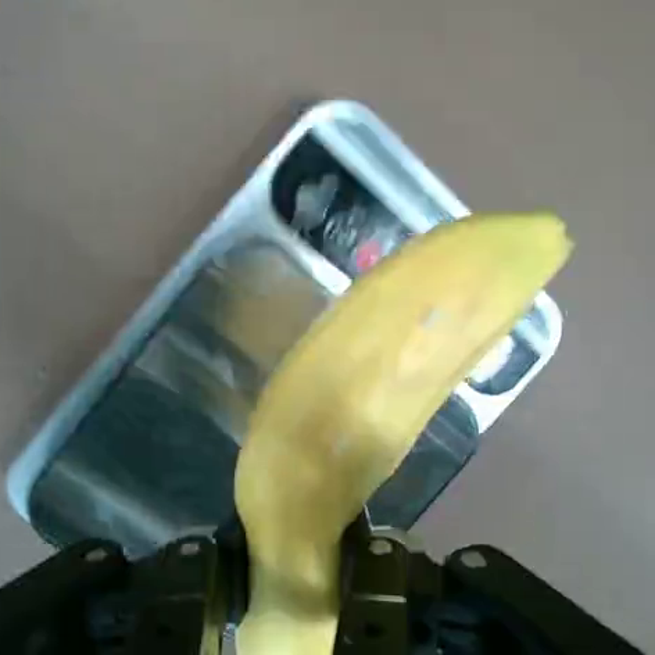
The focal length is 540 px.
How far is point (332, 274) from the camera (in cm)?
19.9
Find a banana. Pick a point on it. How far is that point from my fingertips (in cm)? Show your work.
Where the fingertips would meet: at (308, 504), depth ≈ 15.6 cm
Banana: at (349, 401), depth ≈ 11.4 cm
Forward = object depth - fingertip depth = 11.4 - 15.6 = -4.2 cm
Right of the fingertips ≈ 1.1 cm
Down from the fingertips ≈ -3.5 cm
Straight-line distance = √(forward² + right² + down²) = √((-4.2)² + 1.1² + (-3.5)²) = 5.6 cm
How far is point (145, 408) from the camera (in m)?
0.20
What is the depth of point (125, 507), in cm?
20.4
